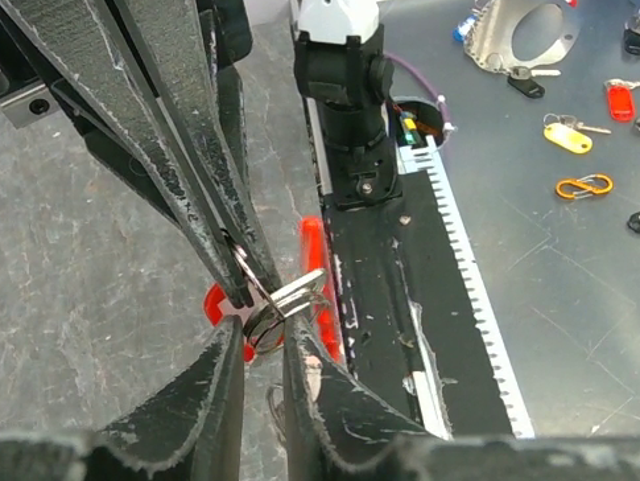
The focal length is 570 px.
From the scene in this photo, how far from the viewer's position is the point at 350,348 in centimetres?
50.6

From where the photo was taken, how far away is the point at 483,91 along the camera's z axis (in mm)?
672

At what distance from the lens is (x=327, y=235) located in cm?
58.0

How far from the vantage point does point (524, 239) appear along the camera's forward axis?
1.798 feet

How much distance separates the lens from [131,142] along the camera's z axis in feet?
0.392

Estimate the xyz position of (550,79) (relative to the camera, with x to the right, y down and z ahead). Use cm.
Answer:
(25.8, -18.1, 67.0)

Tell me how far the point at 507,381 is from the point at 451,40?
448 millimetres

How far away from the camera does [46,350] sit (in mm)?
535

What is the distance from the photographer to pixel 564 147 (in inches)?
23.89

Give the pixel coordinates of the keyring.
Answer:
(294, 295)

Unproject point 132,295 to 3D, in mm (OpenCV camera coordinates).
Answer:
(-190, 55, 562)

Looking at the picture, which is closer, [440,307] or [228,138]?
[228,138]

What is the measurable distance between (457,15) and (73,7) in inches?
28.82

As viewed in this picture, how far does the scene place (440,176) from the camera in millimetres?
605

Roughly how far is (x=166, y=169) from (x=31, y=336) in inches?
20.04

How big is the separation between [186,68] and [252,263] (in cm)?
4.5

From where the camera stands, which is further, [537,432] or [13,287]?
[13,287]

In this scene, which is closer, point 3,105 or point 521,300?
point 3,105
